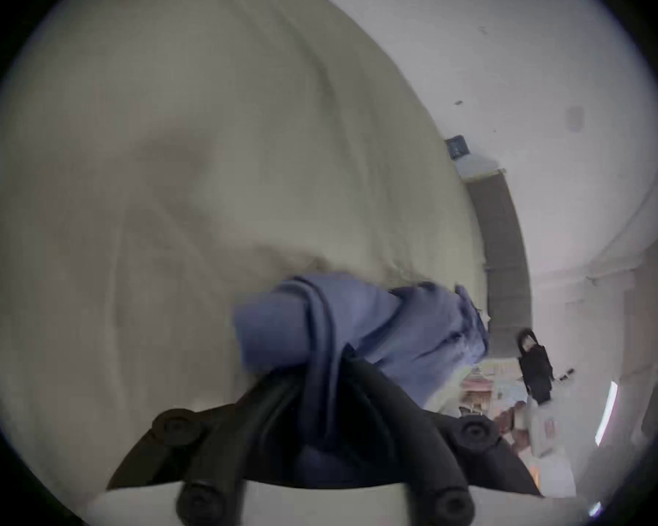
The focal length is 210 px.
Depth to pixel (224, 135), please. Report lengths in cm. about 9.4 centimetres
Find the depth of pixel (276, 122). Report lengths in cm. about 12.3 centimetres
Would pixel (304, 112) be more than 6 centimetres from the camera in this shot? yes
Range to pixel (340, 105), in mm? about 182 millimetres
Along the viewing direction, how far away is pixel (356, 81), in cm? about 22.4 centimetres
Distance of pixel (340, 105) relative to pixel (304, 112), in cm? about 6.7 centimetres
